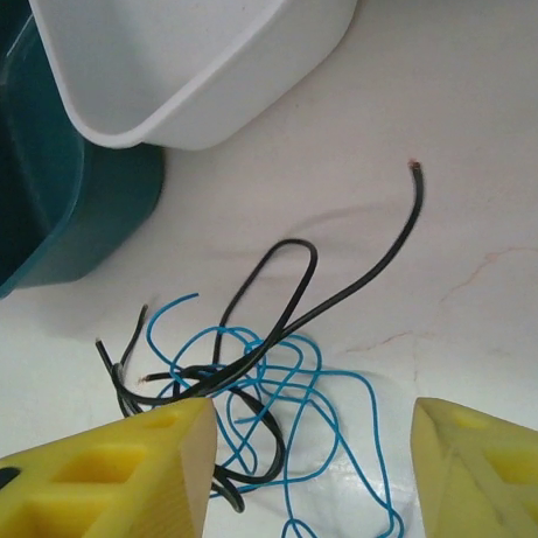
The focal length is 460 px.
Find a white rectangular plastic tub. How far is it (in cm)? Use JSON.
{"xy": [172, 62], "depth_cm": 28.4}
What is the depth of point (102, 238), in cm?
28.1
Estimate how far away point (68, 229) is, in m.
0.25
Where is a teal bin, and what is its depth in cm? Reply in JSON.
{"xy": [39, 202], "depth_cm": 36.5}
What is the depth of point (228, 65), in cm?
18.6
